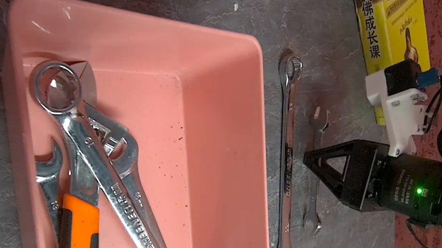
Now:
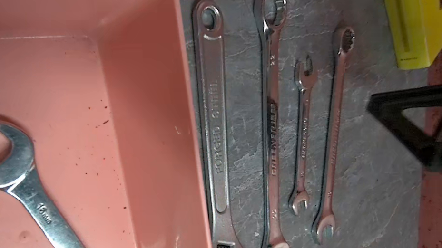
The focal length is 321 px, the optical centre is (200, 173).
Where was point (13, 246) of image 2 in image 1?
[114, 223]
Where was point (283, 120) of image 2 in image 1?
[295, 154]
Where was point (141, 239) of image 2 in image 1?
[196, 234]
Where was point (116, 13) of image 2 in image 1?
[209, 63]
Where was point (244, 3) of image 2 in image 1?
[273, 63]
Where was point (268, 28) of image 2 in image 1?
[288, 82]
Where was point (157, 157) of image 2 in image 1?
[227, 164]
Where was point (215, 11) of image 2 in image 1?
hidden
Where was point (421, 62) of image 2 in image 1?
hidden
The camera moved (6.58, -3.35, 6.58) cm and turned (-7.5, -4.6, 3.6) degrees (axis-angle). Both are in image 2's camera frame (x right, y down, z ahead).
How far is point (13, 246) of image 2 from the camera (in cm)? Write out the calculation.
Match in image 1: (114, 223)
Lens distortion: small
With the camera's turn undone = (114, 223) rotated by (7.5, 4.6, -3.6) degrees = (144, 184)
Parallax in x = 144 - 13 = 131 px
Pixels from centre = 144 - 200 = -56 px
Depth = (focal length * move right - pixels from centre * move ahead) / parallax = (321 * 6.58 - (-56) * 6.58) / 131 = (2112.18 - (-368.48)) / 131 = 2480.66 / 131 = 18.9 cm
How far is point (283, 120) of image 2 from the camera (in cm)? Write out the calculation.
Match in image 1: (295, 154)
Lens distortion: small
With the camera's turn undone = (295, 154) rotated by (7.5, 4.6, -3.6) degrees = (323, 103)
Parallax in x = 323 - 283 = 40 px
Pixels from centre = 323 - 200 = 123 px
Depth = (focal length * move right - pixels from centre * move ahead) / parallax = (321 * 6.58 - 123 * 6.58) / 40 = (2112.18 - 809.34) / 40 = 1302.84 / 40 = 32.6 cm
